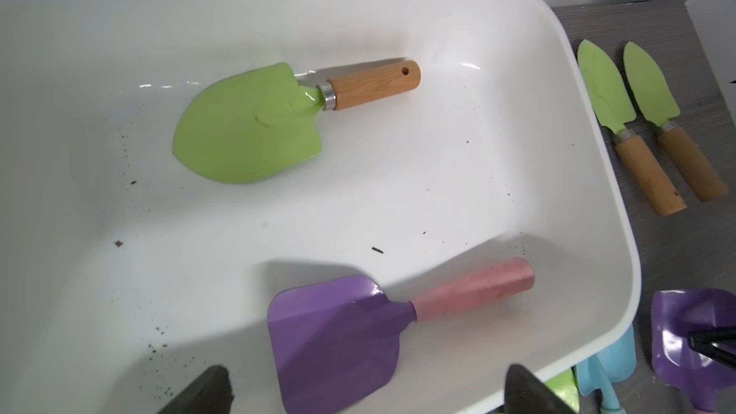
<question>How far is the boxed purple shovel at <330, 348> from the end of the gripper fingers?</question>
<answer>Approx. 10.4 cm.</answer>
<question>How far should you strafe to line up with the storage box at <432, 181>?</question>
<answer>6.0 cm to the right.</answer>
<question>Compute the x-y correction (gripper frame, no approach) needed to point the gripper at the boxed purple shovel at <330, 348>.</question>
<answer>1.9 cm to the left, 7.0 cm down.</answer>
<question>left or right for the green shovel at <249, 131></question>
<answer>Left.</answer>
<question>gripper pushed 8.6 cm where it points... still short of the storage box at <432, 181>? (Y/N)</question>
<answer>Y.</answer>
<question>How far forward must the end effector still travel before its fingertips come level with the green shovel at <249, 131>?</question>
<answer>Approx. 13.9 cm.</answer>
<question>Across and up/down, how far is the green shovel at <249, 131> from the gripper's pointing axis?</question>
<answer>7.4 cm to the left, 4.6 cm up.</answer>
